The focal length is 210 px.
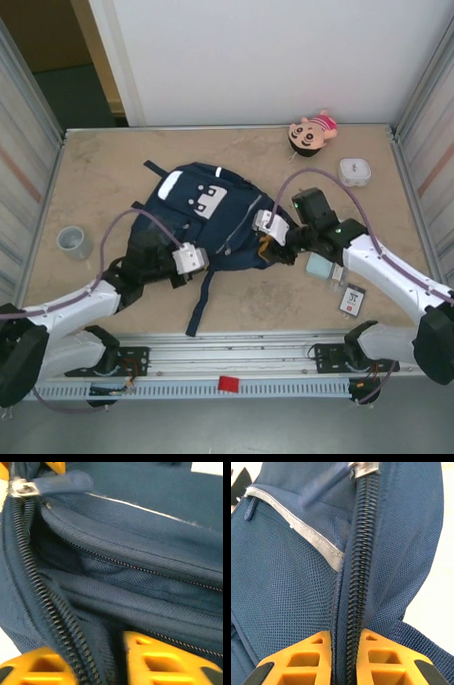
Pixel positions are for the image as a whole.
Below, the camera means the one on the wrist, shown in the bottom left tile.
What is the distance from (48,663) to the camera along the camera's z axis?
2.88 inches

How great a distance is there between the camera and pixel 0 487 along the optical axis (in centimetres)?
28.1

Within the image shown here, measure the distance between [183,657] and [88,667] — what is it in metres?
0.031

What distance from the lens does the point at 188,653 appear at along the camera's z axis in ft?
0.239

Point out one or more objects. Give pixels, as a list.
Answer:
- backpack [177,506]

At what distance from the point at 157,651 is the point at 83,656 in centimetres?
2.6

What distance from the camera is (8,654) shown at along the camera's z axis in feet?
0.733

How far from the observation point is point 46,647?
76 millimetres

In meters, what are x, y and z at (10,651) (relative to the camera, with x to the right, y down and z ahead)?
(-0.107, 0.082, 0.224)

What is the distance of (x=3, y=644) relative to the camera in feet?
0.743

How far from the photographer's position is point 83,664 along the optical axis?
6.3cm

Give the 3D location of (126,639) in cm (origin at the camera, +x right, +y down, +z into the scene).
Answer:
(0.6, 2.5, 8.3)

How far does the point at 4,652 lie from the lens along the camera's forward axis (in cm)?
22.4

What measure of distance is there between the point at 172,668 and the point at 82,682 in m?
0.030
